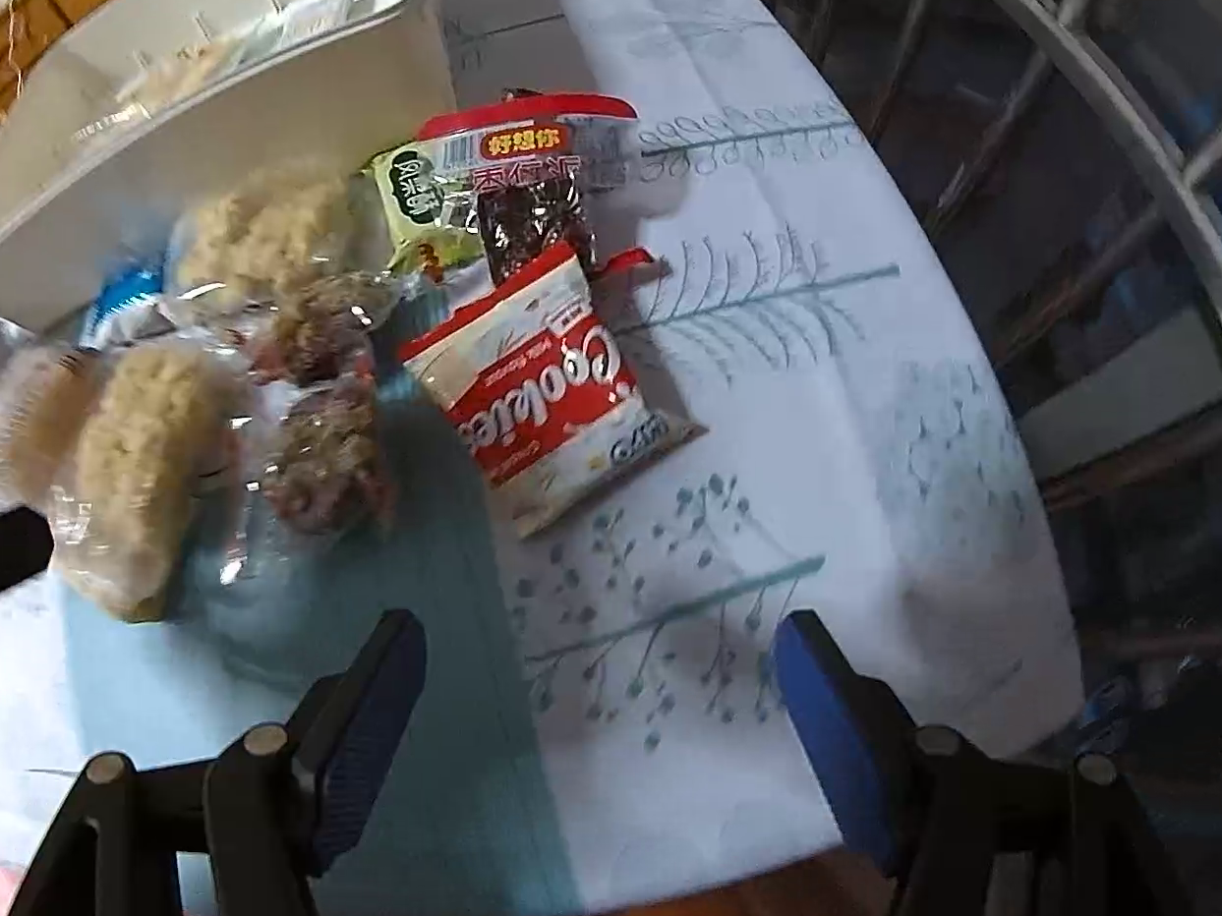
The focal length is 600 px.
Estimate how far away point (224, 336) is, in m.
0.22
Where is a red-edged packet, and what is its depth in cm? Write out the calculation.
Pixel: (529, 374)
Opposite edges: (468, 444), (618, 344)
Size in pixels = √((618 - 468)² + (444 - 344)²) = 180 px
Physical size ≈ 6.0 cm
Distance = focal length · physical size / size in pixels = 600 · 6.0 / 180 = 20.0 cm
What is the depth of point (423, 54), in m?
0.20
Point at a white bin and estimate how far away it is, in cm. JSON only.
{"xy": [119, 184], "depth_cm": 18.8}
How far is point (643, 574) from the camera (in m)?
0.20
